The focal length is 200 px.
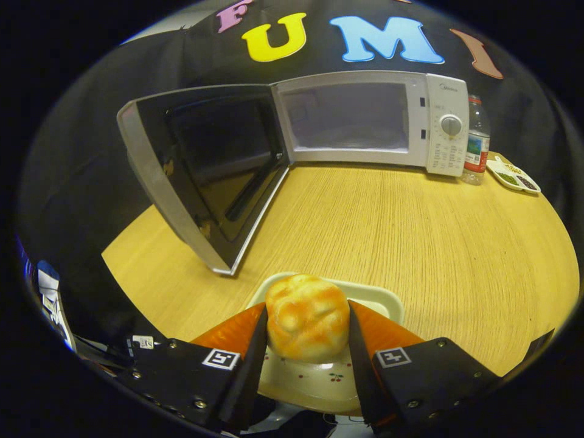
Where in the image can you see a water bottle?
(477, 149)

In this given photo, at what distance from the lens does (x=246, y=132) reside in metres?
0.274

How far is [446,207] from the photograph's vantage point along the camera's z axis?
25.8 centimetres

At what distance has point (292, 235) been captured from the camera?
29.1 cm

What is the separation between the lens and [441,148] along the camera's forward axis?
0.890 feet

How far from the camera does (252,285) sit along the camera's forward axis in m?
0.228

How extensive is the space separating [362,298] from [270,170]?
0.939 feet

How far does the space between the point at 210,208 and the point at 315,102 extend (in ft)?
1.064

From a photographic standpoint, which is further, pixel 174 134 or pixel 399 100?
pixel 399 100

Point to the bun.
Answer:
(307, 316)

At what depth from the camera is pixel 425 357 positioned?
0.048 metres

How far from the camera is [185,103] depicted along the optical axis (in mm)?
140

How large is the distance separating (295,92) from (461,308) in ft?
1.584

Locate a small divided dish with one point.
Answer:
(513, 175)

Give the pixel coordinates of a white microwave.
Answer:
(370, 118)

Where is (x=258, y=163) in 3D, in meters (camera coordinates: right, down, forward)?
(-0.057, -0.107, 0.321)

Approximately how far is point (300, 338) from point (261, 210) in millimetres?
245

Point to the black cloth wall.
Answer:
(96,152)

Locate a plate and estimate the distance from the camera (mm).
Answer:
[376,295], 167 mm

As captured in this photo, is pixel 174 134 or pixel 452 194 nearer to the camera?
pixel 174 134

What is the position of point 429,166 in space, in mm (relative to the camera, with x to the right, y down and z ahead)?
(270, -124, 316)

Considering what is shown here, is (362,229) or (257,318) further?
(362,229)

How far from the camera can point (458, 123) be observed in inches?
8.45
